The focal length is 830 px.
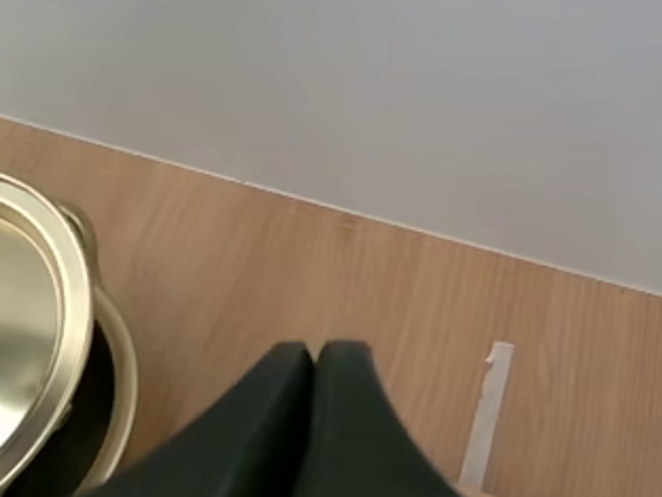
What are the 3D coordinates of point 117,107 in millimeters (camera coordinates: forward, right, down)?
(523, -132, -89)

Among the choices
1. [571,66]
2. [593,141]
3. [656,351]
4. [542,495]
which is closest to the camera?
[571,66]

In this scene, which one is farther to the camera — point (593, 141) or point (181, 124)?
point (181, 124)

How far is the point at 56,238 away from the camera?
389 millimetres

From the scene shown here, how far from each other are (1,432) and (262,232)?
20.3 cm

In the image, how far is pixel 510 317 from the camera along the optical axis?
485mm

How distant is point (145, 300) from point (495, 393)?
21.0 centimetres

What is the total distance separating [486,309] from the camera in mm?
489

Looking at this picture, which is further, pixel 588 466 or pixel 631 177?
pixel 588 466

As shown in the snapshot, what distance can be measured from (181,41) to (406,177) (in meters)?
0.147

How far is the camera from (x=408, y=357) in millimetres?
475

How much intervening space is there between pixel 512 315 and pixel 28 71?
1.095 ft

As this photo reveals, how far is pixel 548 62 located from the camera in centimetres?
36.5

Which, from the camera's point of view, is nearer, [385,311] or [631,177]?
[631,177]

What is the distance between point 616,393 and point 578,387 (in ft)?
0.070

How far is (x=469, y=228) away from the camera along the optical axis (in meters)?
0.498

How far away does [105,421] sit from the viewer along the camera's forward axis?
389 millimetres

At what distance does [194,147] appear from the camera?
0.532 meters

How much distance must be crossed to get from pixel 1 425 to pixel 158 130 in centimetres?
22.2

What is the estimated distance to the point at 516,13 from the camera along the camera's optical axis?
0.347m

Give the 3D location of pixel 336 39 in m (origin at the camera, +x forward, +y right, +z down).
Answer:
(0.402, 0.003, -0.104)

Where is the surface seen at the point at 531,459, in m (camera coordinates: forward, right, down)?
(0.441, 0.107, 0.111)

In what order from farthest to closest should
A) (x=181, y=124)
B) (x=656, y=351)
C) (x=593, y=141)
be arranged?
(x=181, y=124) → (x=656, y=351) → (x=593, y=141)
